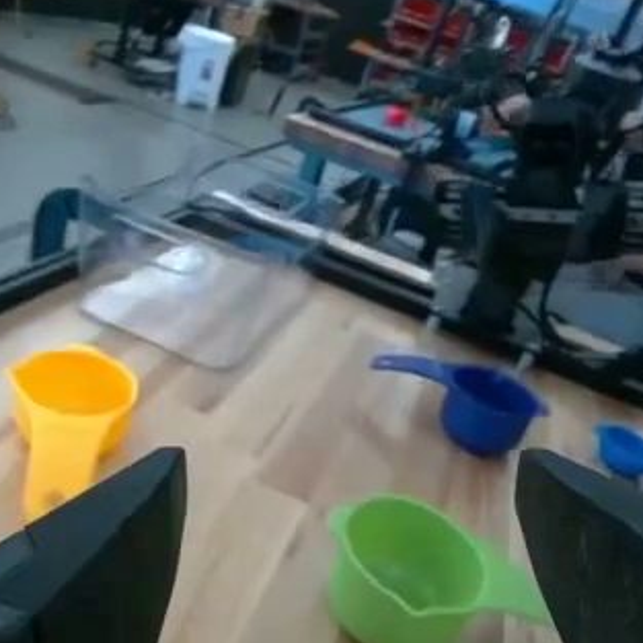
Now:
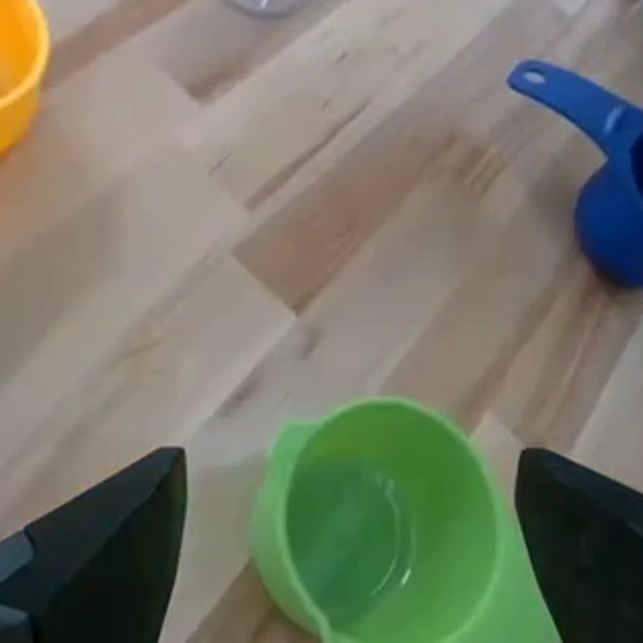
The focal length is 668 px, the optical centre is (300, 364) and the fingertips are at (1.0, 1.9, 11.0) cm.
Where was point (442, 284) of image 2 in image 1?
[383, 476]
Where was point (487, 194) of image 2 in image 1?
[386, 431]
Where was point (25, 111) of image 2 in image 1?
[124, 427]
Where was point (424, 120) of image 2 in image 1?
[332, 404]
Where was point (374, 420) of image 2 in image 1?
[381, 516]
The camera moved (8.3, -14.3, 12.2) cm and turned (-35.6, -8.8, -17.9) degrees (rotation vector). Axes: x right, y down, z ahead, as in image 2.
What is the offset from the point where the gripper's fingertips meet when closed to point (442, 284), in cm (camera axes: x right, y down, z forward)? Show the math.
Match in image 1: (383, 476)
Lens distortion: small
Without the rotation = (383, 476) rotated by (35.6, 8.8, 17.9) degrees = (531, 83)
Parallax in y = 83 - 284 = -201 px
Pixels from centre = 83 - 364 = -281 px
Depth = (focal length * move down - pixels from centre * move ahead) / parallax = (668 * (-14.3) - (-281) * 12.2) / (-201) = (-9552.4 - (-3428.2)) / (-201) = -6124.2 / (-201) = 30.5 cm
Right of the camera = (x - centre x) * depth / focal length = (442 - 300) * 30.5 / 668 = 6.5 cm
Down from the camera = (y - centre y) * depth / focal length = (284 - 364) * 30.5 / 668 = -3.7 cm
Offset = (right, down, depth) - fingertips = (6.5, -3.7, 30.5) - (1.0, 1.9, 11.0) = (5.5, -5.6, 19.5) cm
Between the fingers? no
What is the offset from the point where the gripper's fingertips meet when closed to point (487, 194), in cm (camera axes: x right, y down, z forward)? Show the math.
Match in image 1: (386, 431)
Lens distortion: small
Without the rotation = (386, 431) rotated by (35.6, 8.8, 17.9) degrees = (558, 31)
Parallax in y = 31 - 194 = -163 px
Pixels from centre = 31 - 364 = -333 px
Depth = (focal length * move down - pixels from centre * move ahead) / parallax = (668 * (-14.3) - (-333) * 12.2) / (-163) = (-9552.4 - (-4062.6)) / (-163) = -5489.8 / (-163) = 33.7 cm
Right of the camera = (x - centre x) * depth / focal length = (487 - 300) * 33.7 / 668 = 9.4 cm
Down from the camera = (y - centre y) * depth / focal length = (194 - 364) * 33.7 / 668 = -8.6 cm
Offset = (right, down, depth) - fingertips = (9.4, -8.6, 33.7) - (1.0, 1.9, 11.0) = (8.4, -10.5, 22.7) cm
Between the fingers? no
